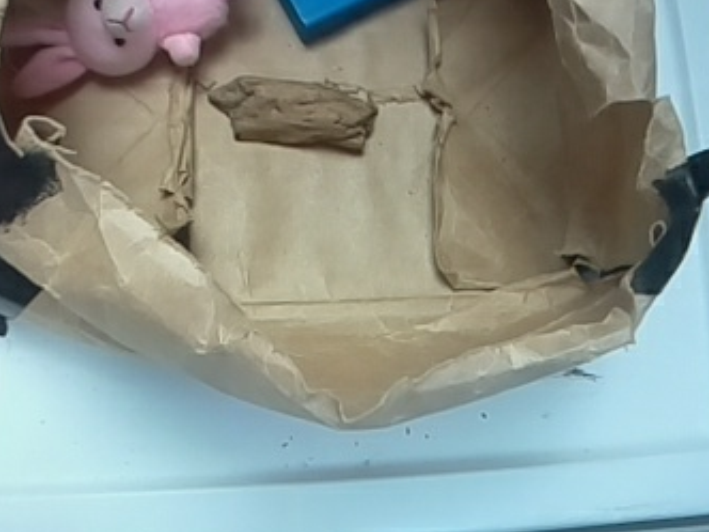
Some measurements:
1. How far into the scene is the wood chip seen at (293, 112), counting from the camera? (in cm)
29.9
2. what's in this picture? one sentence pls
A crumpled brown paper container holding a pink plush toy, a piece of wood or bark and part of a blue object, seen from above.
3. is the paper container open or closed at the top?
open at the top
4. Tell me the distance from the viewpoint to point (428, 266). (in cm)
29.9
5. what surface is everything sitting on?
It's on a smooth, pale white-blue surface with a few dark crumbs on it.
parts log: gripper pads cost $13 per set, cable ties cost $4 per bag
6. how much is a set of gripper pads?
A set of gripper pads costs $13.
